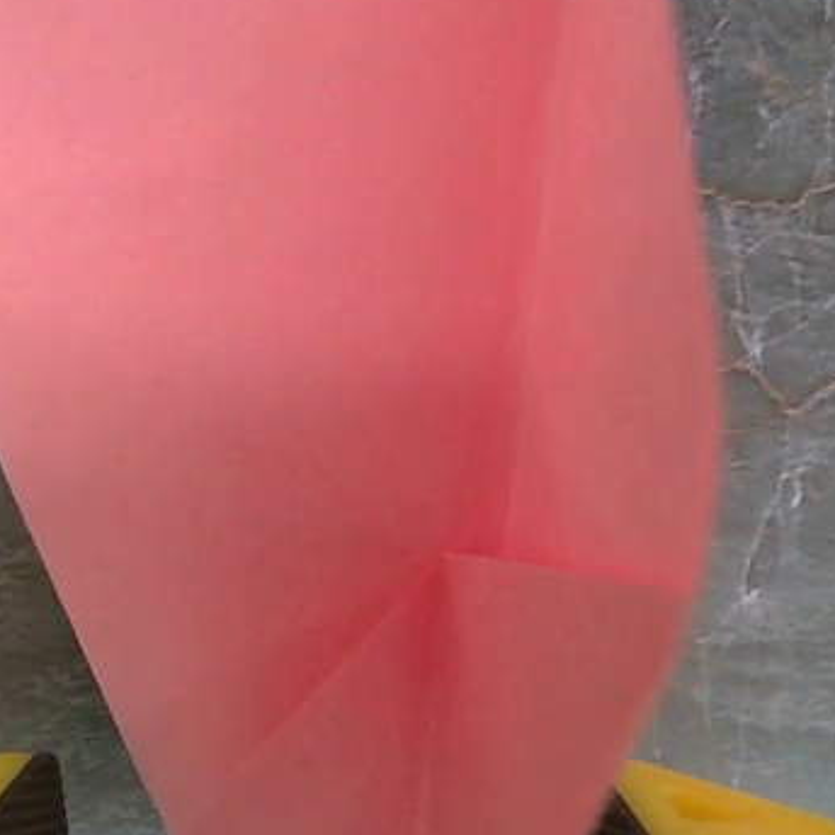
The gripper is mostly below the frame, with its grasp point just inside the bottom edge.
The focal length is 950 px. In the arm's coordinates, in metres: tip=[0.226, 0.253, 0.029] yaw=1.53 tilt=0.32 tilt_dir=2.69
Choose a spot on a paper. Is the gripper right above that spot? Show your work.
Paper: pixel (285, 175)
Going straight down, the gripper lands at: (298, 724)
Error right in the image ≈ 0.000 m
Error up in the image ≈ 0.061 m
Image right, in the arm's axes = (cos(yaw), sin(yaw)) = (cos(1.53), sin(1.53)) = (0.041, 0.999)
Image up, in the arm's axes = (-sin(yaw), cos(yaw)) = (-0.999, 0.041)
Move = error right · image right + error up · image up = 0.000 · (0.041, 0.999) + 0.061 · (-0.999, 0.041) = (-0.061, 0.003) m
New position = tip + move = (0.226, 0.253) + (-0.061, 0.003) = (0.165, 0.256) m
Length of the move = √((-0.061)² + 0.003²) = 0.061 m
Lined up (within 0.02 m)? 0.061 ≥ 0.02, so no
